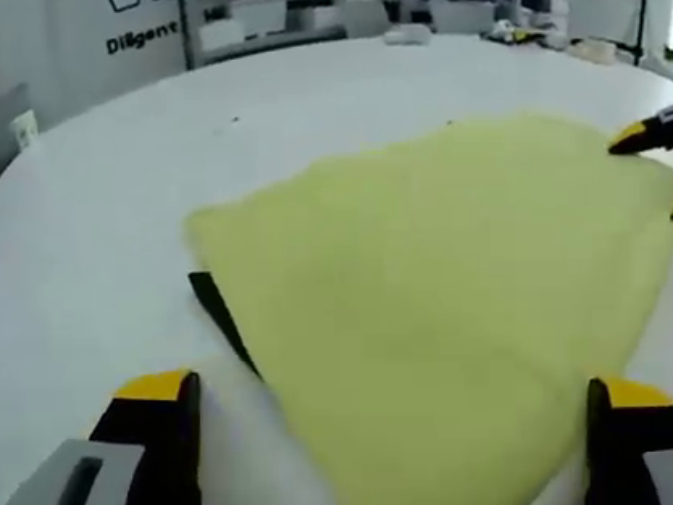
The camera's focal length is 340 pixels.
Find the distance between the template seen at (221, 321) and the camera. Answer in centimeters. 14.6 cm.
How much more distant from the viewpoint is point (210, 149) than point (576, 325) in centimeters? 18.2 cm.
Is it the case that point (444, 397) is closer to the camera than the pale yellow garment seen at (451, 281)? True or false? True.
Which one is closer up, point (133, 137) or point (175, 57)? Point (133, 137).
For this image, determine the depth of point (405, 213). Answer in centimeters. 19.7 cm.
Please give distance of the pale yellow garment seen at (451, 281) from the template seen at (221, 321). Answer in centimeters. 10.7 cm.
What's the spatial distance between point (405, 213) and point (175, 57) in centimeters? 252.1 cm.
